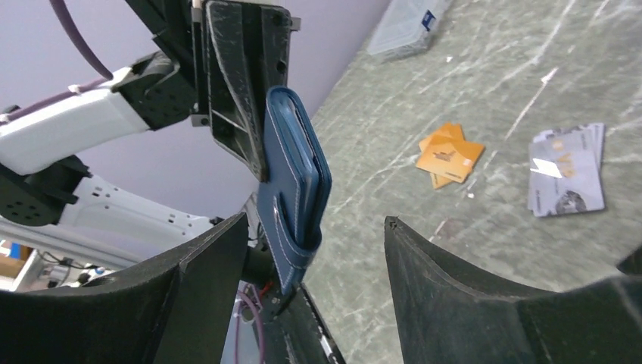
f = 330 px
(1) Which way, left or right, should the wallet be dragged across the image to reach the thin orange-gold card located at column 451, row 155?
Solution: Right
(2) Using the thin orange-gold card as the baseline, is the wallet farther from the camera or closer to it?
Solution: Closer
